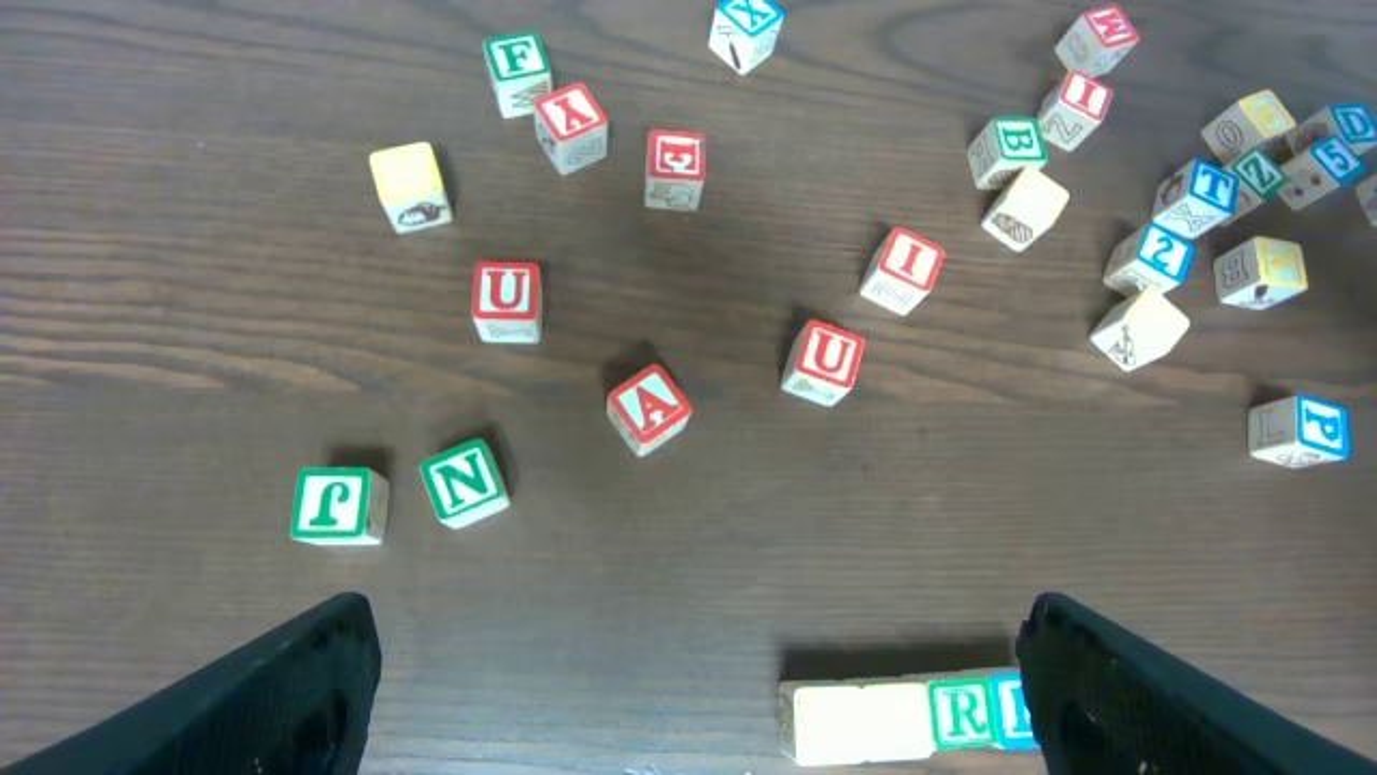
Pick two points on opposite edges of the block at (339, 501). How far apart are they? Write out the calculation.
Physical size ≈ 3.3 cm
Edges: (339, 468), (339, 545)
Size in pixels = 545 - 468 = 77 px
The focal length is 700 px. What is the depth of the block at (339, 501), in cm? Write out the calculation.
Depth = focal length * physical size / size in pixels = 700 * 3.3 / 77 = 30.0 cm
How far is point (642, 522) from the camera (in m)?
0.341
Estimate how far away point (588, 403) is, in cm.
35.6
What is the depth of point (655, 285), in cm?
38.1
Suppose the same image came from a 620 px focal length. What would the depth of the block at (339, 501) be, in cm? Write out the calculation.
Depth = focal length * physical size / size in pixels = 620 * 3.3 / 77 = 26.6 cm
